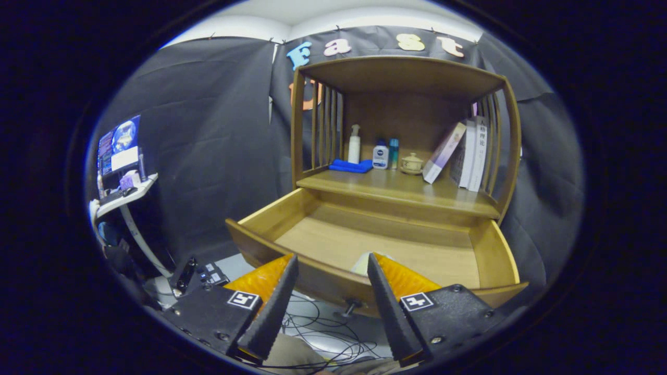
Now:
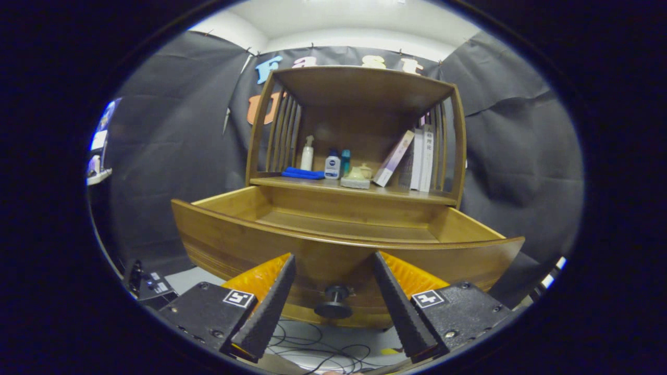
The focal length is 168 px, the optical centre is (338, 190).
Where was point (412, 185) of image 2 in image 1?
[462, 183]
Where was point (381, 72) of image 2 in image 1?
[419, 61]
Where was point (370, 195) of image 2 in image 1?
[413, 204]
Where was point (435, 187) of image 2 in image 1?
[484, 189]
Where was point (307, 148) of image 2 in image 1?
[354, 137]
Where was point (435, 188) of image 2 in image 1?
[485, 190]
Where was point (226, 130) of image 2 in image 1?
[273, 117]
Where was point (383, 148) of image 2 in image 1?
[434, 136]
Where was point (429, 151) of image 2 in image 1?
[482, 148]
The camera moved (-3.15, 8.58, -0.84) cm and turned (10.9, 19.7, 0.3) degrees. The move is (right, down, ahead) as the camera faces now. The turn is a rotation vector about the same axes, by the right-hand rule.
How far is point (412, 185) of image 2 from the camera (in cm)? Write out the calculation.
In image 1: (462, 183)
Lens distortion: too large to triangulate
Estimated depth ≈ 53.4 cm
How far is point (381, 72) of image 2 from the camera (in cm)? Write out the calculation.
In image 1: (419, 61)
Lens distortion: too large to triangulate
Estimated depth ≈ 34.2 cm
